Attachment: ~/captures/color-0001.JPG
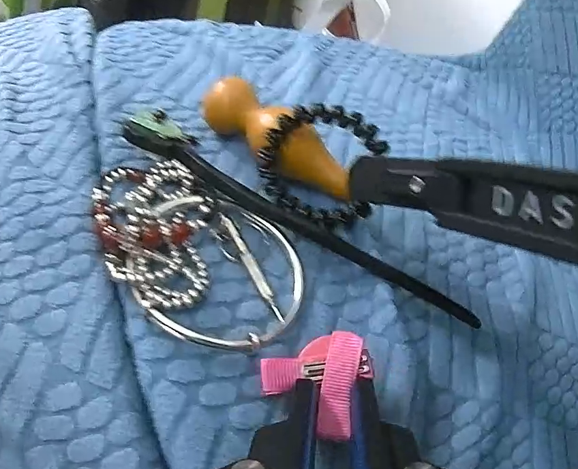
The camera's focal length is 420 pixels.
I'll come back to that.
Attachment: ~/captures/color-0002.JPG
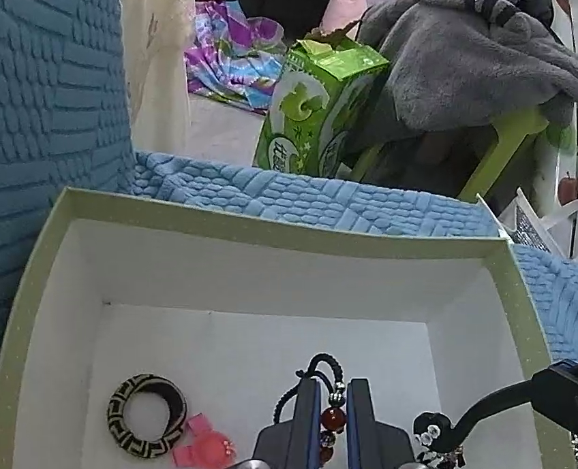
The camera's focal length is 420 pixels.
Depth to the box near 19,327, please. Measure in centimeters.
13.8cm
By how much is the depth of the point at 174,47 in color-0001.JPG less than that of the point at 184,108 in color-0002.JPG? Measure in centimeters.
46.9cm
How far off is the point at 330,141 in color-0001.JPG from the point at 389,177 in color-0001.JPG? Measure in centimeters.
9.3cm
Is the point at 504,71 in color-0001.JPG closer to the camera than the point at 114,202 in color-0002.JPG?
no
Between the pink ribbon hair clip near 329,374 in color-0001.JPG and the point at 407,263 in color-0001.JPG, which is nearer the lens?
the pink ribbon hair clip near 329,374 in color-0001.JPG
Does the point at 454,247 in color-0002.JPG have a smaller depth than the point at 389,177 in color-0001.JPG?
no
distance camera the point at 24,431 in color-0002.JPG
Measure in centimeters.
13.0cm
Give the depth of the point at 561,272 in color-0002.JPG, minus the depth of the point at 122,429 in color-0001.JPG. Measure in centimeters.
26.8cm
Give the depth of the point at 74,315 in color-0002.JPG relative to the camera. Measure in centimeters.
20.1cm
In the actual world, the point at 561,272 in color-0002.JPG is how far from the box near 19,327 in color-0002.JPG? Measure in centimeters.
46.2cm
